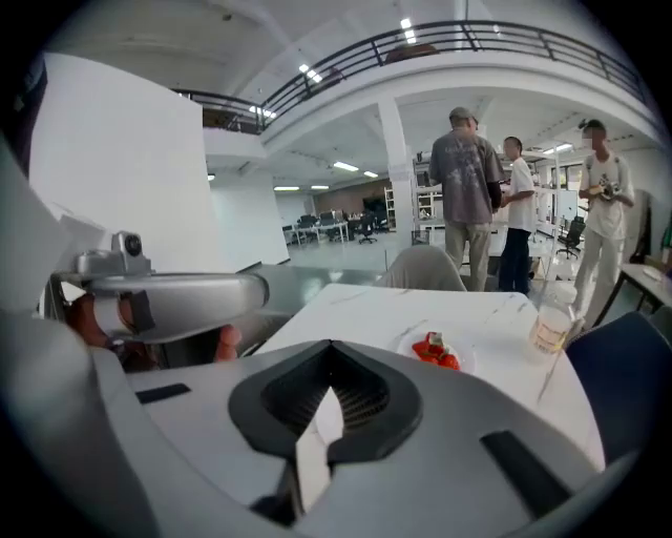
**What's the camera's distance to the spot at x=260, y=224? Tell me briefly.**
The camera is separated from the spot at x=260, y=224 by 412.2 cm.

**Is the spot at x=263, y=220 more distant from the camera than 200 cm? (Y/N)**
Y

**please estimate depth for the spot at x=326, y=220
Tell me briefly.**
In this image, the depth of the spot at x=326, y=220 is roughly 598.2 cm.

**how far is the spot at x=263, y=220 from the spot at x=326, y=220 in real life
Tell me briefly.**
The real-world distance between the spot at x=326, y=220 and the spot at x=263, y=220 is approximately 251.9 cm.

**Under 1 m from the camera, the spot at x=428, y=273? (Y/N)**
Y

